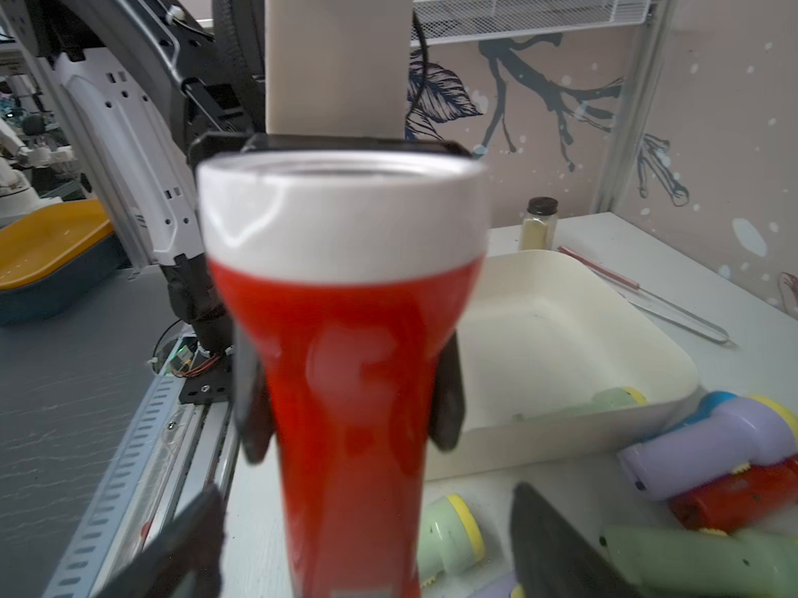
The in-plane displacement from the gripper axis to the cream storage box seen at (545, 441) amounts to 15.0 cm to the right and 14.3 cm down.
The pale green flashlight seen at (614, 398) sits 33.0 cm from the gripper's fingertips.
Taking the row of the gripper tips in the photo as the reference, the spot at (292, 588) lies below it.
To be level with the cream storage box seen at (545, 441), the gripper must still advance 15.5 cm.
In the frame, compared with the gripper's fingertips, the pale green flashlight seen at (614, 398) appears higher.
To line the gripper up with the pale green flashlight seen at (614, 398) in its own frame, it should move 23.2 cm to the right and 13.3 cm down.
